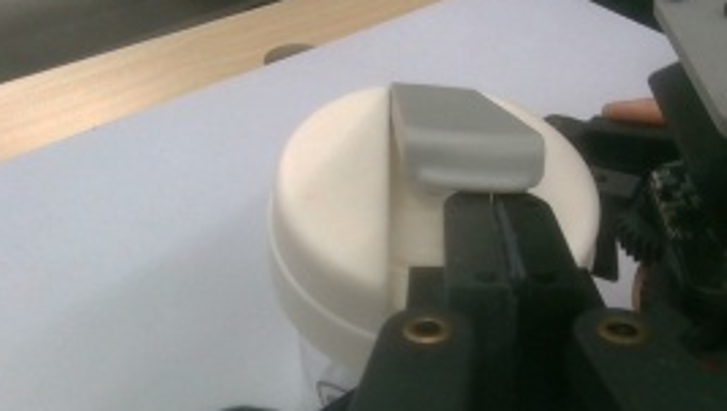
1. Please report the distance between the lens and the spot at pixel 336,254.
approximately 12.1 cm
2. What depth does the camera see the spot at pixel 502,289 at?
approximately 7.8 cm
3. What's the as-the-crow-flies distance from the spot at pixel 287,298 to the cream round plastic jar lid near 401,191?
approximately 3.2 cm
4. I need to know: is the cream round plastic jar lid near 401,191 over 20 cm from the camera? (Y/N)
N
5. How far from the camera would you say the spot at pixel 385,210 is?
approximately 11.1 cm
